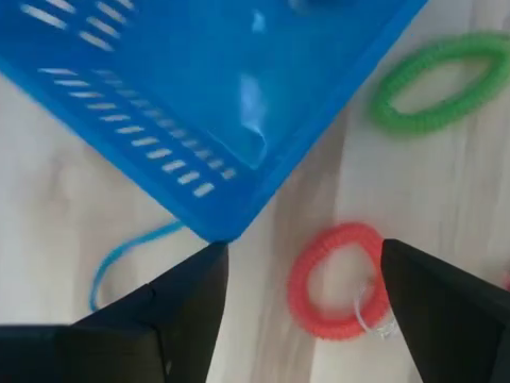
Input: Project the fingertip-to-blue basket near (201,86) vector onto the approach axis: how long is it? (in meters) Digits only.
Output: 0.069
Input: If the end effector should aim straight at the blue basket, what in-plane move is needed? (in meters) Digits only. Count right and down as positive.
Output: [-0.045, -0.048]
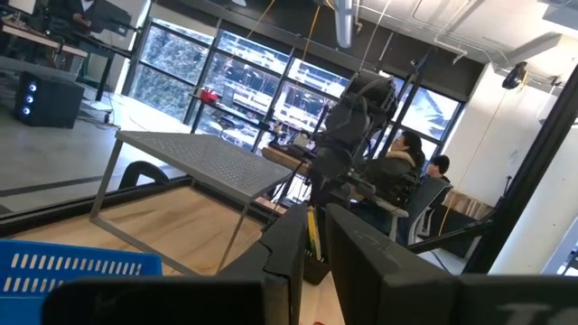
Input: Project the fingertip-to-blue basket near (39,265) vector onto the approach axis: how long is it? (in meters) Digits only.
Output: 0.144
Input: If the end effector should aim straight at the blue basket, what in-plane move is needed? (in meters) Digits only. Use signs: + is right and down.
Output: [-0.267, +0.142]
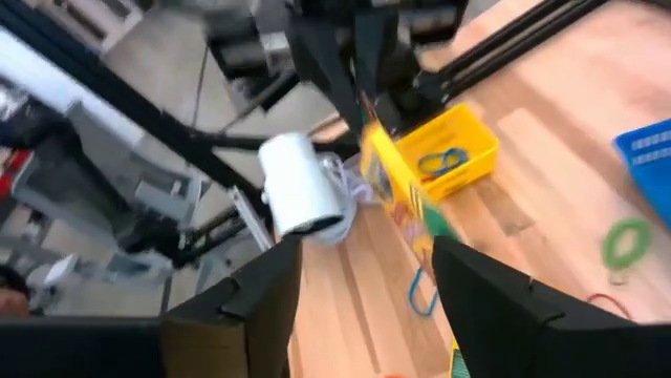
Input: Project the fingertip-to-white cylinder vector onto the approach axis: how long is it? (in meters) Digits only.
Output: 0.374
